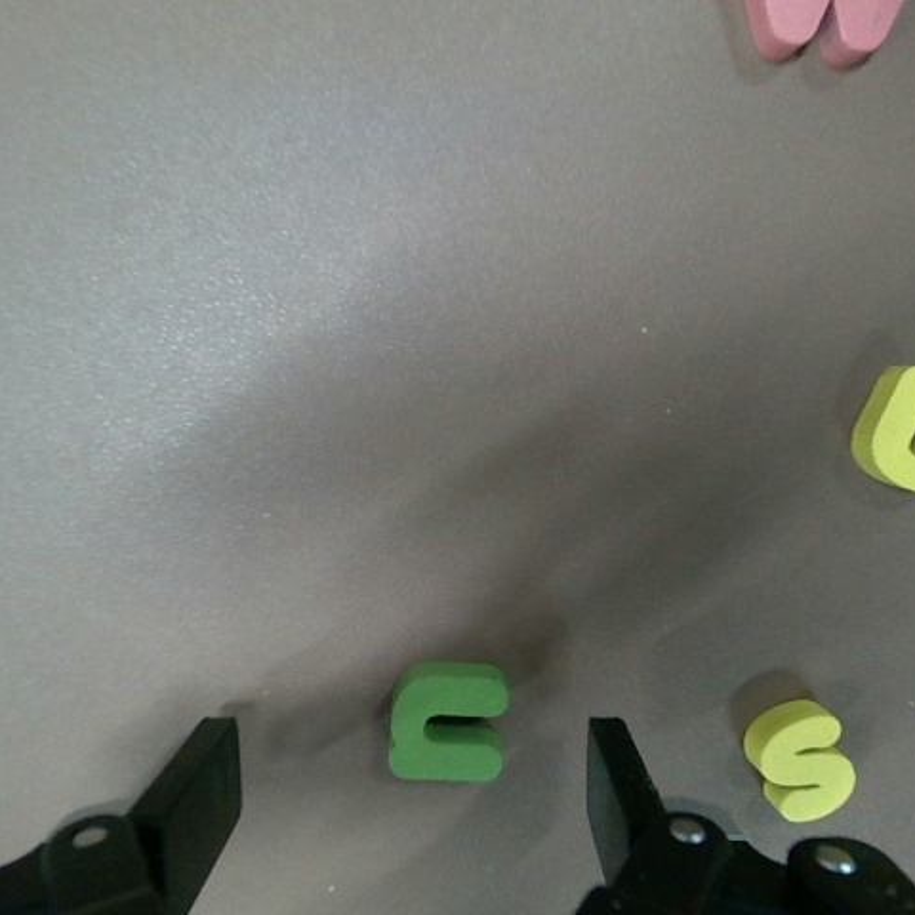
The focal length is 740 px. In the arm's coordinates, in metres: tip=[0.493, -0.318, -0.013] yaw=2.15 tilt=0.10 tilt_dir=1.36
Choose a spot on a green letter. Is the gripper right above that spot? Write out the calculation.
Green letter: at (448, 721)
Going straight down, the gripper lands at: (413, 745)
Offset right in the picture ≈ 0.008 m
Offset up in the picture ≈ 0.008 m
Picture right, in the arm's axes = (cos(yaw), sin(yaw)) = (cos(2.15), sin(2.15)) = (-0.547, 0.837)
Picture up, in the arm's axes = (-sin(yaw), cos(yaw)) = (-0.837, -0.547)
Move = offset right * picture right + offset up * picture up = 0.008 * (-0.547, 0.837) + 0.008 * (-0.837, -0.547) = (-0.011, 0.002) m
Target = tip + move = (0.493, -0.318) + (-0.011, 0.002) = (0.482, -0.316) m
Distance to move = sqrt((-0.011)^2 + 0.002^2) = 0.011 m
Lined up (within 0.02 m)? 0.011 < 0.02, so yes
